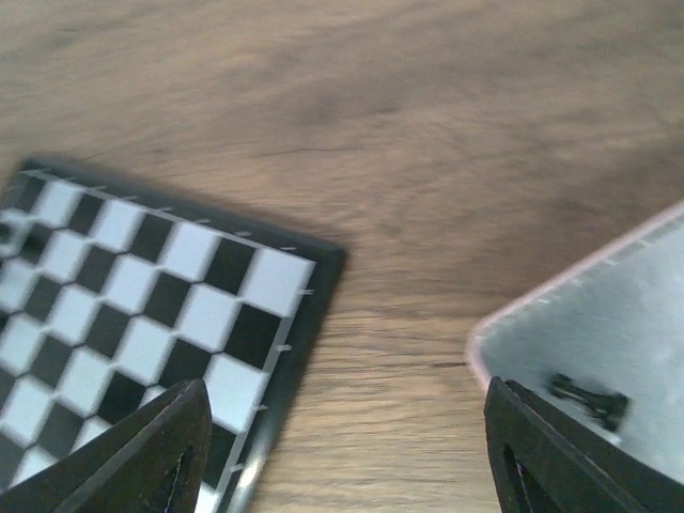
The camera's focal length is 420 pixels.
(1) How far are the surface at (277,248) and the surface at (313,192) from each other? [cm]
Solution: 4.6 centimetres.
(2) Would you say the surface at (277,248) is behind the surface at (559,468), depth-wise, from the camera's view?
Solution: Yep.
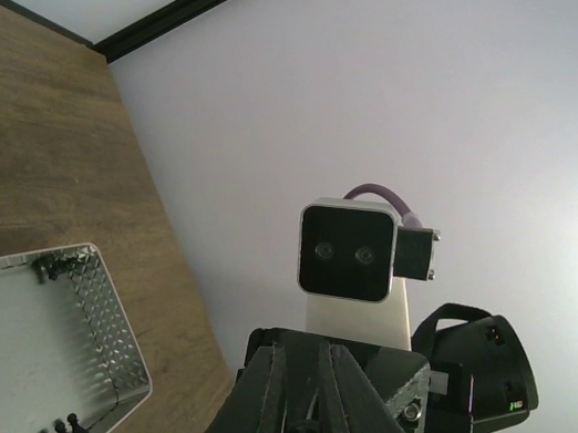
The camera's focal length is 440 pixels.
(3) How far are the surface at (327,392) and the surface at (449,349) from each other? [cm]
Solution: 20.6 centimetres.
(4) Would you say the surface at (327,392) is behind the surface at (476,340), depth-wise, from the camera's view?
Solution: Nope.
